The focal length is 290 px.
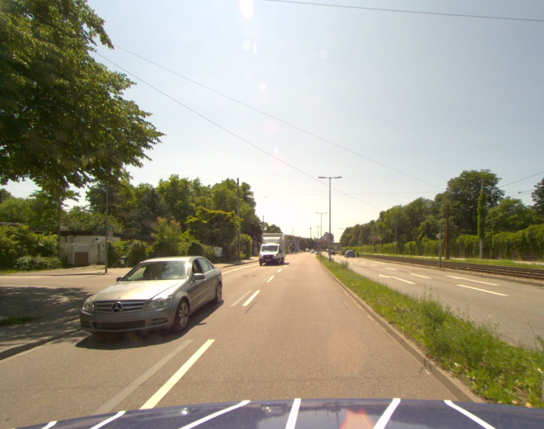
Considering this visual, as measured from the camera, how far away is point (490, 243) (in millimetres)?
33978

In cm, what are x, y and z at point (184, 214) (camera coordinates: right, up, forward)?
(-2151, -31, 7727)

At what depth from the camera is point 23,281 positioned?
56.9ft

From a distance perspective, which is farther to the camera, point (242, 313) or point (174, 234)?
point (174, 234)

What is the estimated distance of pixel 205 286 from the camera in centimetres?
732

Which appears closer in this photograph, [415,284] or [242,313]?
[242,313]

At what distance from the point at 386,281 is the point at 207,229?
956 inches

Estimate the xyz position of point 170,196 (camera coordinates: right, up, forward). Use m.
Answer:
(-25.51, 4.08, 79.04)

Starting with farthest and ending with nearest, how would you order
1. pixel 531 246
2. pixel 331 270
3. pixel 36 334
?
pixel 531 246 → pixel 331 270 → pixel 36 334

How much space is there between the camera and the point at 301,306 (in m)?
8.36

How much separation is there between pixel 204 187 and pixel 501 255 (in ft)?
226

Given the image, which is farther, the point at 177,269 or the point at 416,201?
the point at 416,201

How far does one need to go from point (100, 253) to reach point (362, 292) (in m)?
29.2

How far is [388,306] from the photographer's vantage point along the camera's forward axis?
720 cm

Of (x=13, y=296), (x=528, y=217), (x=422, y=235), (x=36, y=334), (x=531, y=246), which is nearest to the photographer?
(x=36, y=334)

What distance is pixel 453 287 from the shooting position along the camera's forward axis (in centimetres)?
1189

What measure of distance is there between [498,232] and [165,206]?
6882cm

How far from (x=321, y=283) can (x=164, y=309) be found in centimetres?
974

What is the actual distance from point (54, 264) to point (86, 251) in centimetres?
319

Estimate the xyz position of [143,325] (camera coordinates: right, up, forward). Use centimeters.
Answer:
(-220, -194, 510)

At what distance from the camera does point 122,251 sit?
28.3 metres

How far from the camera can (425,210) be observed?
68.5 metres

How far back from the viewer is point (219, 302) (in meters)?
8.37
